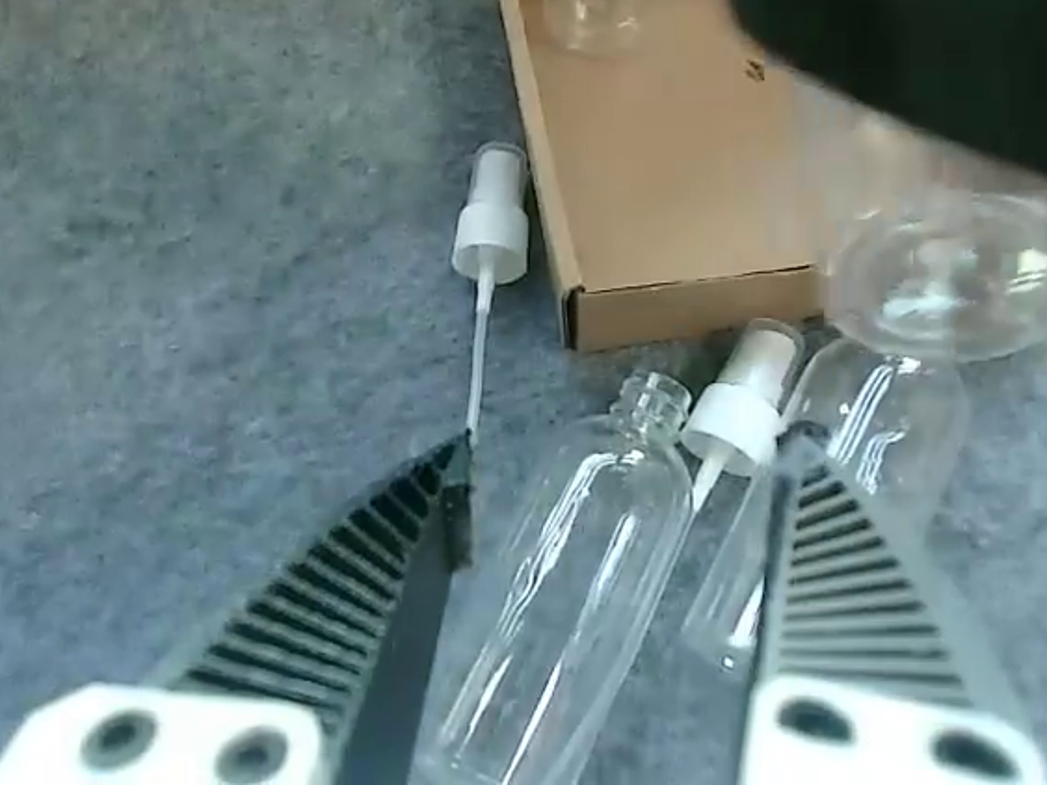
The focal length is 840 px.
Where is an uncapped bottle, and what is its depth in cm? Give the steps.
Position in the image: (581, 599)
Opposite edges: (499, 561), (644, 628)
Span in the image = sqrt((644 - 499)^2 + (628 - 561)^2) = 160 px
Real span: about 4.2 cm
Depth = focal length * real span / span in the image = 840 * 4.2 / 160 = 22.1 cm
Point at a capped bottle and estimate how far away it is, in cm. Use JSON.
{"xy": [861, 421], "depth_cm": 23.7}
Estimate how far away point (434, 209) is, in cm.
27.7
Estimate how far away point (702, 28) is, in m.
0.29
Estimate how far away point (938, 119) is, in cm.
8.9
